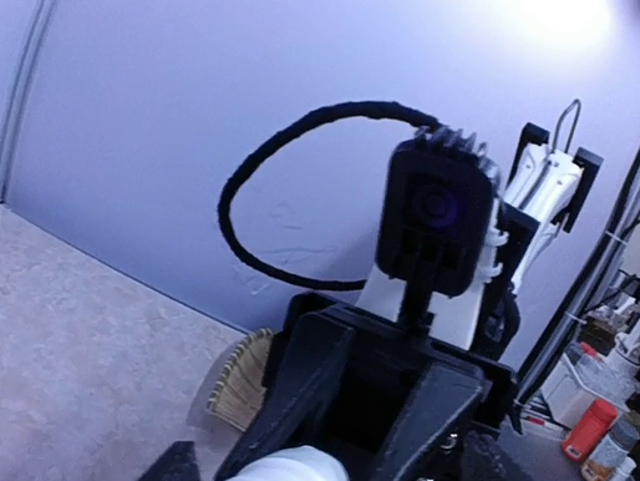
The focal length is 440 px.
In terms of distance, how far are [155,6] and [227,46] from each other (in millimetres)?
146

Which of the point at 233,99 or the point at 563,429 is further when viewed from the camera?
the point at 563,429

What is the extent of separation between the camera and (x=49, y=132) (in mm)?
660

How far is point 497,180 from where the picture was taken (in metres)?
0.129

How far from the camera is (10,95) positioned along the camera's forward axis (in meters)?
0.620

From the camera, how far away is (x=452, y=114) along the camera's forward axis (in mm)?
592

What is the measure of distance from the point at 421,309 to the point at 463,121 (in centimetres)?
50.2

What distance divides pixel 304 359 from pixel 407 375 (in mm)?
40

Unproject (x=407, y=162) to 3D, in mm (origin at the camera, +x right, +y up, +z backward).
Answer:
(27, 24, -131)

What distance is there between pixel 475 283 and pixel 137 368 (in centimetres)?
41.3

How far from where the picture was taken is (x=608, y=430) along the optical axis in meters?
0.563

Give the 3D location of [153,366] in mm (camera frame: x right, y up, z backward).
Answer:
(-191, -144, -466)

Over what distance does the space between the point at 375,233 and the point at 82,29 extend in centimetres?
59.4

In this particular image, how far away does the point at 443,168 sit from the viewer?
12.6 centimetres

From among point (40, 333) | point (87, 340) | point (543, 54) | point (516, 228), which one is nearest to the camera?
point (516, 228)

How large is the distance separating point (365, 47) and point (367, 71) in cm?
3.5

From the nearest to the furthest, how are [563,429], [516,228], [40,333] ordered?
[516,228], [40,333], [563,429]

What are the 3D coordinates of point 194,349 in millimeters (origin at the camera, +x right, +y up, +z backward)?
(-159, -138, -532)

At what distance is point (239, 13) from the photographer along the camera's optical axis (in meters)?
0.584

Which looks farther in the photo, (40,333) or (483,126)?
(483,126)

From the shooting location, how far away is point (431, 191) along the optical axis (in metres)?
0.132

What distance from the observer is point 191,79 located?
617 millimetres

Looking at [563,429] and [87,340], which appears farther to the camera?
[563,429]
